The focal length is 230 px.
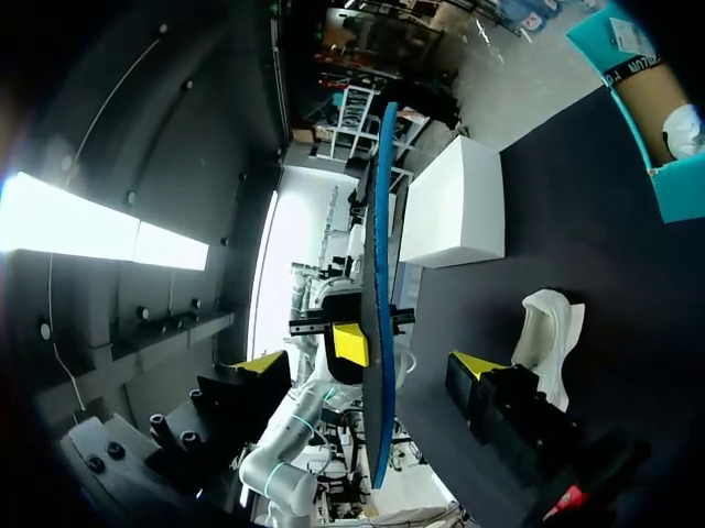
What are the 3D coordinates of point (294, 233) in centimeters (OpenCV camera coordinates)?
(-157.1, -78.2, 466.5)

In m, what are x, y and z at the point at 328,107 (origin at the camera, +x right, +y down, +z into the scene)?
(-0.625, -2.531, 2.891)

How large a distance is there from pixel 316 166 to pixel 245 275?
2.838 meters

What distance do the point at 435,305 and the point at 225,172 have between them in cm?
439.1

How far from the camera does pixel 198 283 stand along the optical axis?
3.310 meters

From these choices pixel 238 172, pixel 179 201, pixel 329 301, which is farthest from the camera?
pixel 238 172

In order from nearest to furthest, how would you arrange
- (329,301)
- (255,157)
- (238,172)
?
(329,301), (238,172), (255,157)

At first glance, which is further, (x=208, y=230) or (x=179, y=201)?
(x=208, y=230)

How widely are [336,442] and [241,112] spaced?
21.743 ft

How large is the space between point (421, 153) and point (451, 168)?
10.857ft

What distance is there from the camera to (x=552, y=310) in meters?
0.256

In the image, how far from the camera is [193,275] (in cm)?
310.0

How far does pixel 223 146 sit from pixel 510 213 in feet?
14.234

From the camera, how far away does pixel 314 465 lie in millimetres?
4172

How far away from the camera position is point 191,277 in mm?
3019

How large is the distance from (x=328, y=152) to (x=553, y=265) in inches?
203.75

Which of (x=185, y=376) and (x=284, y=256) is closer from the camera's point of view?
(x=185, y=376)

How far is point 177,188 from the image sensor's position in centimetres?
219.8

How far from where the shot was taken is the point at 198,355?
132.71 inches

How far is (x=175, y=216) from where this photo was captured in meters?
2.323

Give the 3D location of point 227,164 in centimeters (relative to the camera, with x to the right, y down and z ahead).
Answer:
(-265.9, -199.8, 341.5)

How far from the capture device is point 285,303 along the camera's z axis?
459.7 centimetres

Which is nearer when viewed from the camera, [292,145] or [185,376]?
[185,376]
